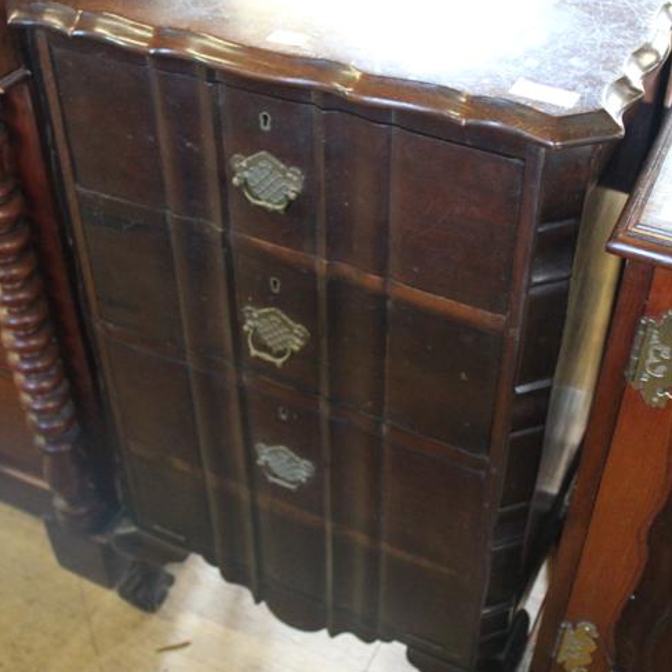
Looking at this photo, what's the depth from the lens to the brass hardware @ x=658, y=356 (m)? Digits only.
1.35
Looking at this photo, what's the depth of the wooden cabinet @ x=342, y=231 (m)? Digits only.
1.48
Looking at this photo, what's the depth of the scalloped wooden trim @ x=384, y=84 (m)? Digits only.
1.36
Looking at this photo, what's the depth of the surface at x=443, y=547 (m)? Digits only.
1.69
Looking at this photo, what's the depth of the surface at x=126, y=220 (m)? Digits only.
1.61
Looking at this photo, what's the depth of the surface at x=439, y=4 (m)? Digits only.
1.50
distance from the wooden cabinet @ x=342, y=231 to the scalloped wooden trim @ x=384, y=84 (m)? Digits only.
0.18
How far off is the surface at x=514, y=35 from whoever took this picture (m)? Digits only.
1.43
